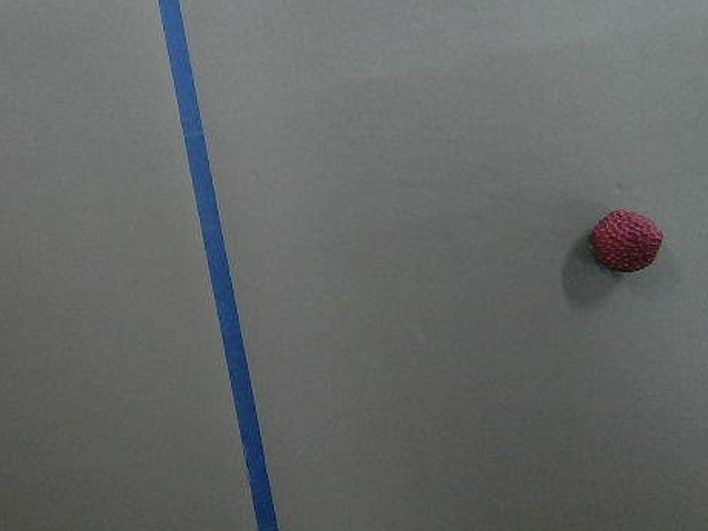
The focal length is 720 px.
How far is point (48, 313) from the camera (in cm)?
34.6
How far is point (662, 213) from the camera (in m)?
0.364
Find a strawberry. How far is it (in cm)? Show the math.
Location: (627, 239)
Edge pixels: (612, 268), (639, 214)
Size in pixels = sqrt((639 - 612)**2 + (268 - 214)**2) = 60 px
Physical size ~ 2.8 cm
Depth = focal length * physical size / size in pixels = 720 * 2.8 / 60 = 33.6 cm
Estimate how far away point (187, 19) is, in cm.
34.8
